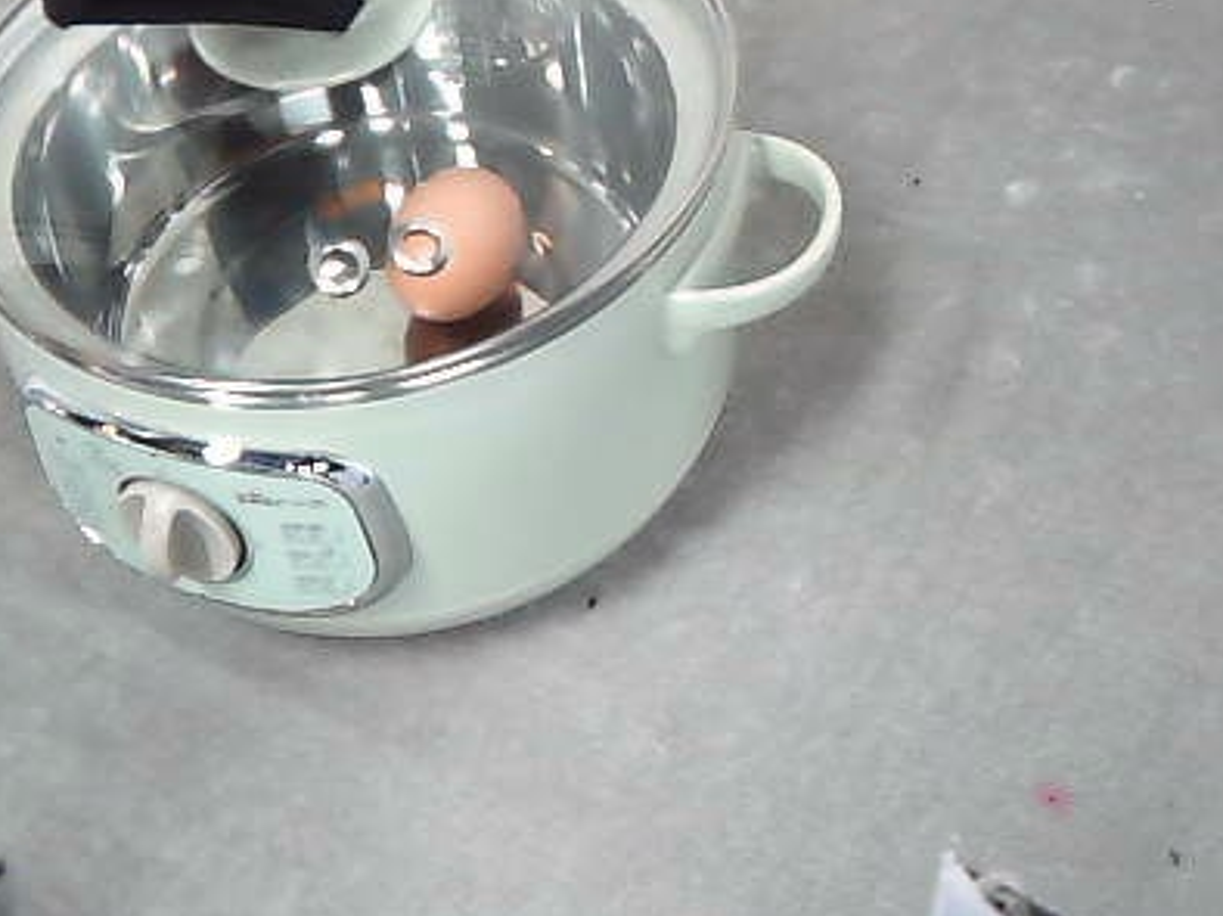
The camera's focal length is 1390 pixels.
> Do you think the egg is too wide for the gripper fingers if they open to 0.03 m?
yes
> To move the lid at [197, 200] onto the spot where the pot at [417, 510] is, which way and how far in camera left/right, up/down and forward/back?
right by 0.083 m / down by 0.116 m / back by 0.094 m
> Could you check if the lid is to the left or right of the egg in this image?
left
> For moving the egg to the pot at [417, 510], state the direction in the image: up or down.
down
